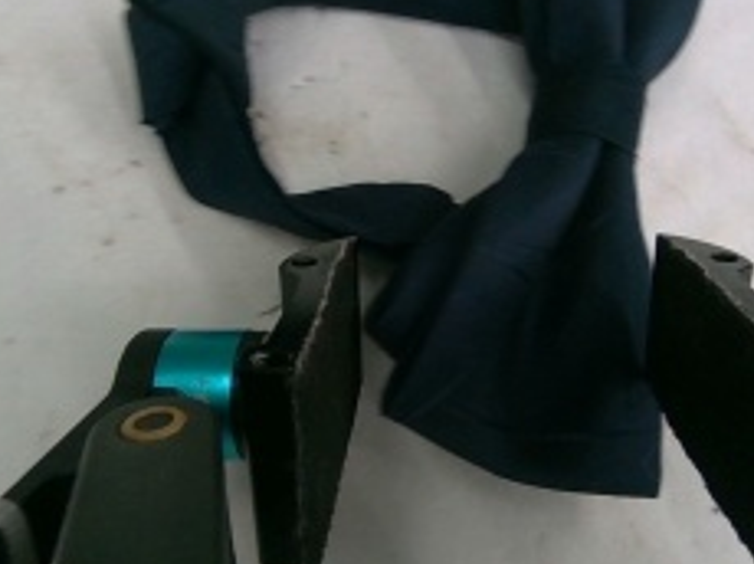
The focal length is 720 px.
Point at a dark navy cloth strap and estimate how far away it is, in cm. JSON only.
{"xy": [506, 313], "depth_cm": 11.0}
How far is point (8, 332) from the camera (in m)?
0.105
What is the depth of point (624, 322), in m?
0.094
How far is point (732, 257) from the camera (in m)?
0.087
